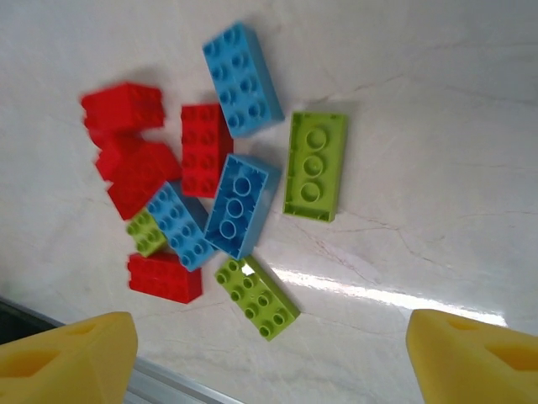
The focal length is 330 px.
<question>In pixel coordinates with the origin at the top-left and y increasing downward, which has the larger y value: the lime green two-by-four brick near [318, 134] or the long blue brick near [234, 56]?</question>
<answer>the lime green two-by-four brick</answer>
<question>After the lime green two-by-four brick near [318, 134] and the red lego near [206, 139] trade places, the red lego near [206, 139] ends up on which side of where it started in the image, right or left?</question>
<answer>right</answer>
<question>If we keep only the pixel columns to the right of the red lego near [206, 139]'s center, is the lime green two-by-four brick near [318, 134]'s center kept?</question>
<answer>yes</answer>
